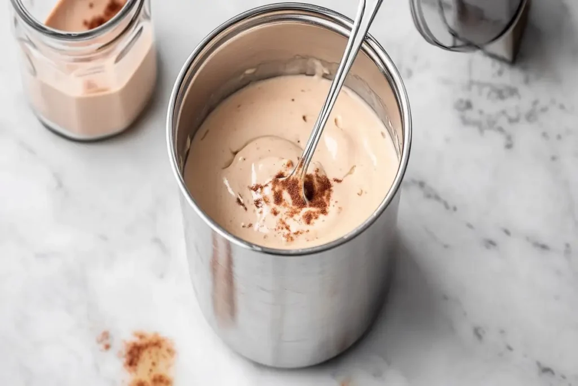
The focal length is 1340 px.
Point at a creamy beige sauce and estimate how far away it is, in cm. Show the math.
Location: (274, 151)
Edges: (186, 165), (398, 160)
Size in the image = √((398 - 186)² + (165 - 160)²) = 212 px
True size ≈ 9.2 cm
Distance from the camera = focal length · true size / size in the image = 1340 · 9.2 / 212 = 58.2 cm
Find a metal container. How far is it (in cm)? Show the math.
Location: (271, 278)
Edges: (277, 5), (294, 364)
Size in the image = √((294 - 277)² + (364 - 5)²) = 359 px
True size ≈ 15.2 cm
Distance from the camera = focal length · true size / size in the image = 1340 · 15.2 / 359 = 56.7 cm
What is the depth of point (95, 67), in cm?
61.7
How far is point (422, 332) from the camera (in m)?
0.614
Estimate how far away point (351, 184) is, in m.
0.578
